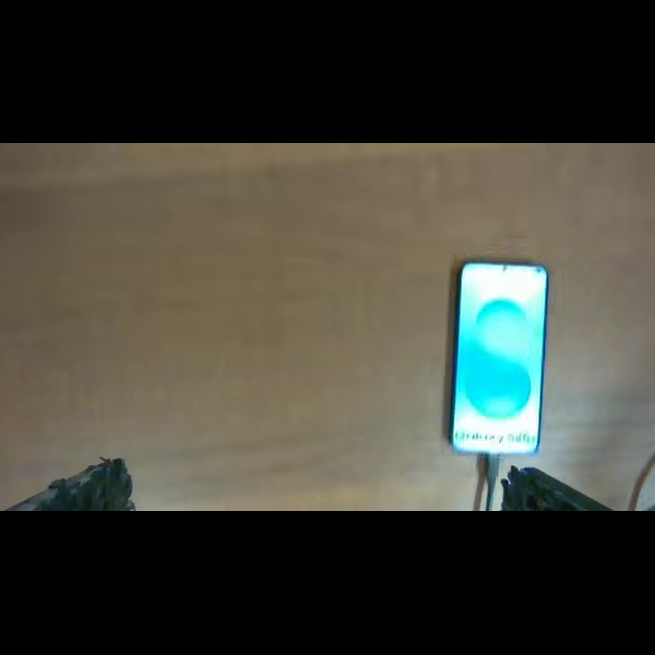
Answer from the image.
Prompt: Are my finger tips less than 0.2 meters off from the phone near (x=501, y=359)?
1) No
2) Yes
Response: 1) No

